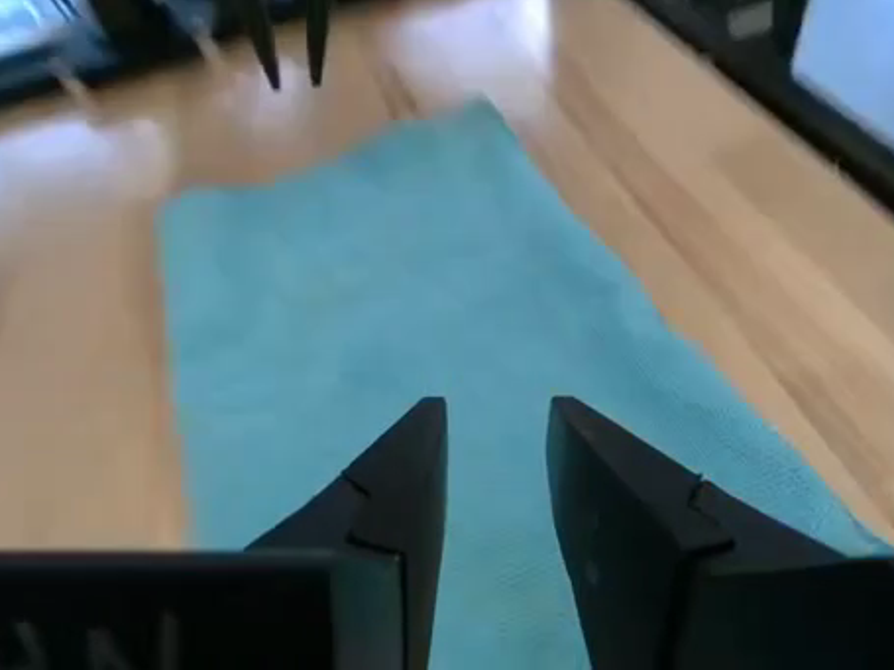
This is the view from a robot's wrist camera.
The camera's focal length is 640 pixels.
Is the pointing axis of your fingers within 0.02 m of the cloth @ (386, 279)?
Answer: Nope.
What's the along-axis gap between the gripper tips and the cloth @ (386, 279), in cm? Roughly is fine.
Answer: 19
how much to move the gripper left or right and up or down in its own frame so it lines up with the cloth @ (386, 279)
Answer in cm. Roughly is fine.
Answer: 4 left, 3 down
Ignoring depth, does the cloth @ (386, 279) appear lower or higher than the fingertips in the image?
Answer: Higher.
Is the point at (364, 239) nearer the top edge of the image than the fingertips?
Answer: Yep.
